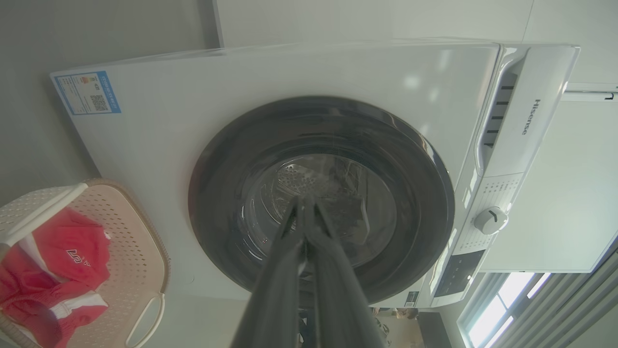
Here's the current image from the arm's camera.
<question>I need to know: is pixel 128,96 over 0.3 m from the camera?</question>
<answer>Yes.</answer>
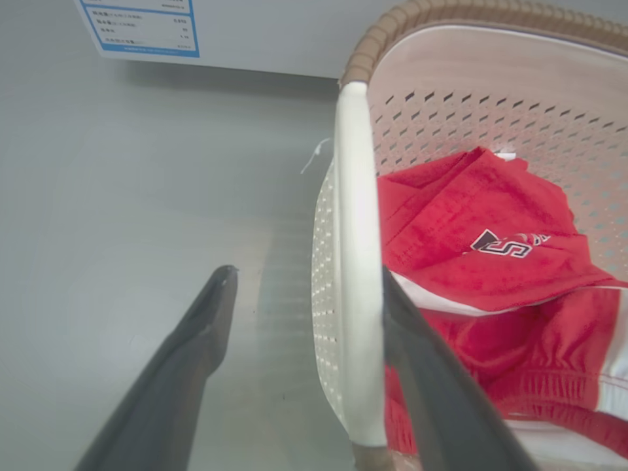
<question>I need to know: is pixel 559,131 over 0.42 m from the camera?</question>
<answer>No.</answer>
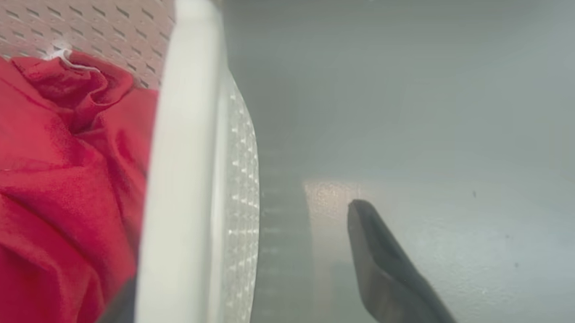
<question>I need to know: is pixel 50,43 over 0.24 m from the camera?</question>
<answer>No.</answer>
